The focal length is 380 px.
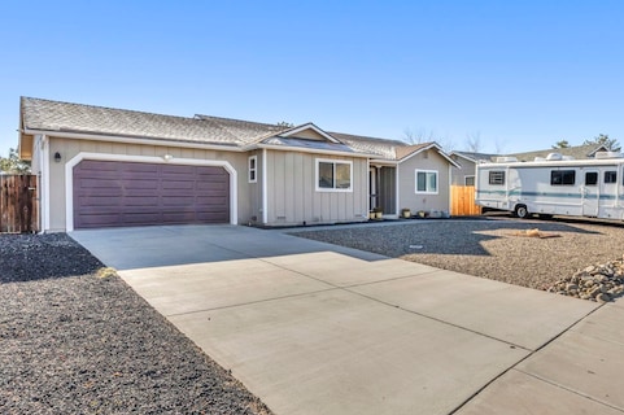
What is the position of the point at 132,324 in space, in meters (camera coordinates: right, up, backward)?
(-1.71, -1.13, -3.89)

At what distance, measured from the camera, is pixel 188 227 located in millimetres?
12492

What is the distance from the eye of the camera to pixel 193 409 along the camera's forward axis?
238 cm

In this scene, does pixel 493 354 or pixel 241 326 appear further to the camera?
pixel 241 326

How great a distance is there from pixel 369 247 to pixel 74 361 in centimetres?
647

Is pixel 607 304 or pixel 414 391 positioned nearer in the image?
pixel 414 391

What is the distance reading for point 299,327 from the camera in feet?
12.4

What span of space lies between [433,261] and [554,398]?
15.3ft

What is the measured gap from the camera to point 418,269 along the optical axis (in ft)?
20.9

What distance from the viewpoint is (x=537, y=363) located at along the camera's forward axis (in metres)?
2.87

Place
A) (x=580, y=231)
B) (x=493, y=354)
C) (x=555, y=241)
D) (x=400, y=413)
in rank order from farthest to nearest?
(x=580, y=231) → (x=555, y=241) → (x=493, y=354) → (x=400, y=413)

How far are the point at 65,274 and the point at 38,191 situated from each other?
24.1ft

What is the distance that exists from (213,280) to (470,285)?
369 cm

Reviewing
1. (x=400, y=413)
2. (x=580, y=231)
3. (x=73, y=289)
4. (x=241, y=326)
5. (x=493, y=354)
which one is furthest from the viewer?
(x=580, y=231)

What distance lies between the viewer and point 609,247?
8469mm

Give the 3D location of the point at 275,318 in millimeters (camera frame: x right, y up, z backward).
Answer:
(-366, -1163, -4063)

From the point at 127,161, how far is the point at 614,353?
1276 centimetres

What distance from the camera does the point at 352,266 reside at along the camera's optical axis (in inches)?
262

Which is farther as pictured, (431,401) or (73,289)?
(73,289)

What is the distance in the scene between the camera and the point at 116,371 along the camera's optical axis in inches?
114

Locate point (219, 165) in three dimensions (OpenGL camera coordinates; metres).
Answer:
(-3.22, 1.50, -13.95)

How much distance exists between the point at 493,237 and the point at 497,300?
6.08m

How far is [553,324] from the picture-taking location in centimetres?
371
